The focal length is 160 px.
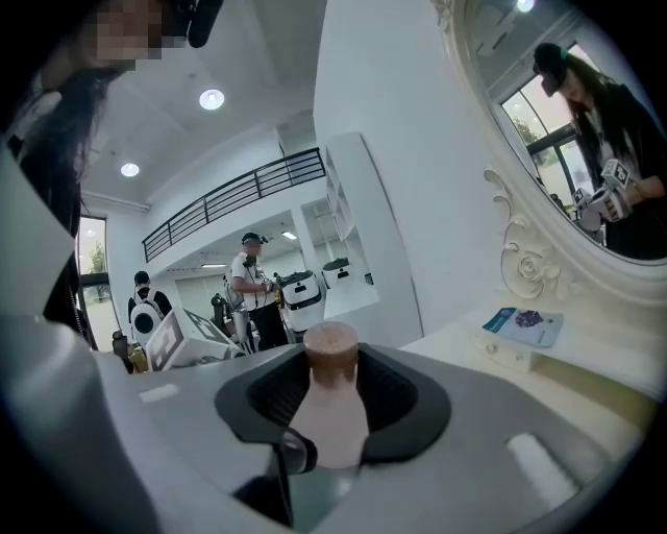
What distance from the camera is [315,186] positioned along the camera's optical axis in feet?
10.000

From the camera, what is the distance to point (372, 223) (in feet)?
3.042

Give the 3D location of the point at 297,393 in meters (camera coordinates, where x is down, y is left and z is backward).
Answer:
(0.086, 0.024, -0.086)

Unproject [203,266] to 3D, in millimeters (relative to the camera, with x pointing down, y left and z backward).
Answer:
(59, 4067, -4103)

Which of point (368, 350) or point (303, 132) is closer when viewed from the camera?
point (368, 350)

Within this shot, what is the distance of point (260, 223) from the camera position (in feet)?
10.396

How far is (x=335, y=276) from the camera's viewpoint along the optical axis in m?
2.291

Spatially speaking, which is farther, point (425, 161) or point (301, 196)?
point (301, 196)

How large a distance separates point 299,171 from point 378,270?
3.238m

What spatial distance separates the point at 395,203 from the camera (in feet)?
2.822

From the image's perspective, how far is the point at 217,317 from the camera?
228.3 centimetres

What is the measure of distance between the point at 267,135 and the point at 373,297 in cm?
460.0

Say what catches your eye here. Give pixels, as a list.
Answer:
- small bottle [331, 422]

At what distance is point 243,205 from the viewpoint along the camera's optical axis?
10.061ft

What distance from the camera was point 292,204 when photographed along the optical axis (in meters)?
3.050

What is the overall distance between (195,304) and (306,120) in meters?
6.515

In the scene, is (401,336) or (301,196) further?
(301,196)

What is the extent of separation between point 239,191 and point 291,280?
103.11 inches
